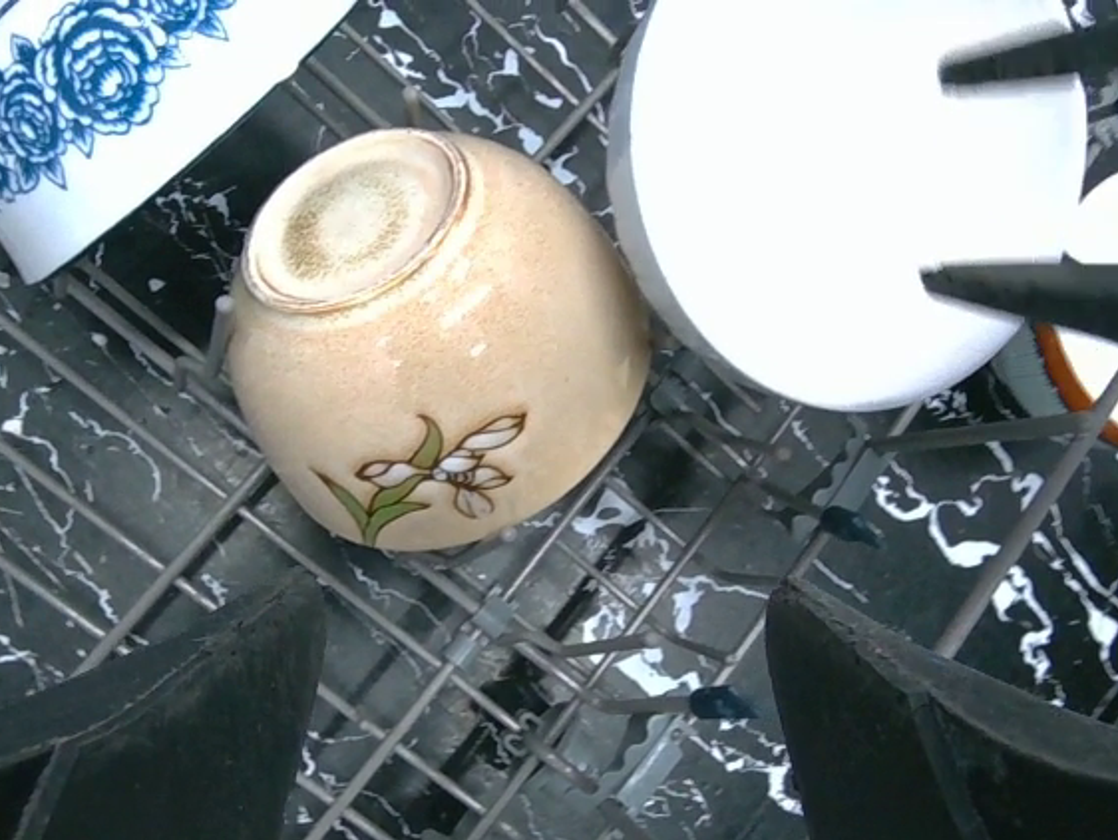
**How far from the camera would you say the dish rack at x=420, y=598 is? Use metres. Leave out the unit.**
0.321

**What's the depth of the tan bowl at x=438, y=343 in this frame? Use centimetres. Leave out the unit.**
19.0

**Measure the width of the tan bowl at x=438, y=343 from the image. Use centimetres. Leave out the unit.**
9.9

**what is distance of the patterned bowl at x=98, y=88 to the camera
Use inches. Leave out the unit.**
6.9

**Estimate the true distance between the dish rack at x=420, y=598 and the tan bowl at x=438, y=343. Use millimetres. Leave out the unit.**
152

